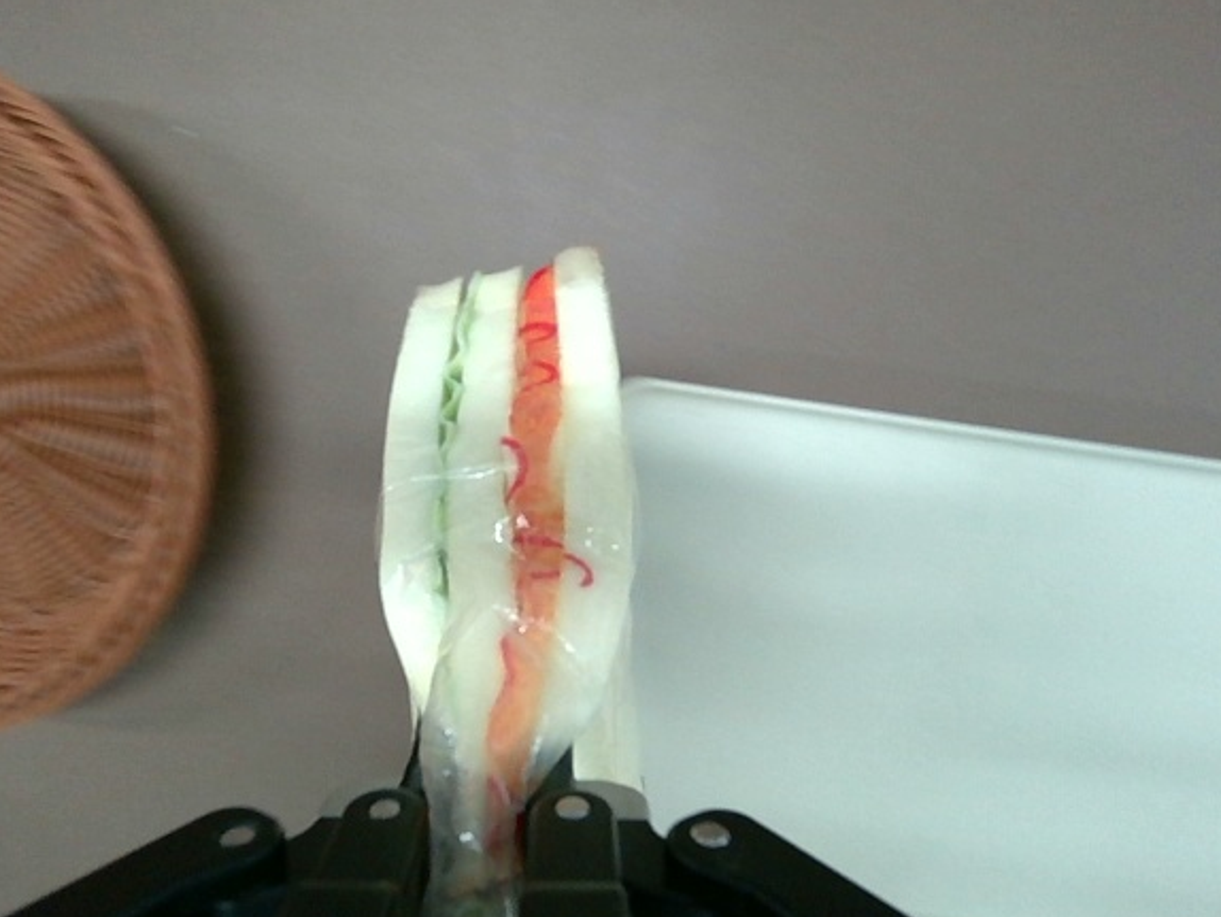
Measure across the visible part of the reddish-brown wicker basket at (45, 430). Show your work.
Actual size ≈ 24.5 cm
Opposite edges: (45, 105), (45, 711)
Size in the image = 711 - 105 = 606 px
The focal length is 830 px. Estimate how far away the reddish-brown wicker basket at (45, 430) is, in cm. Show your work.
Depth = focal length × actual size / size in the image = 830 × 24.5 / 606 = 33.6 cm
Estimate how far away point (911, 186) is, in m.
0.348
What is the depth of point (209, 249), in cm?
36.6
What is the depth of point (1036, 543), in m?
0.372
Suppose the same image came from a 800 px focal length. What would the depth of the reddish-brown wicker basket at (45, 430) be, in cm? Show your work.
Depth = focal length × actual size / size in the image = 800 × 24.5 / 606 = 32.3 cm
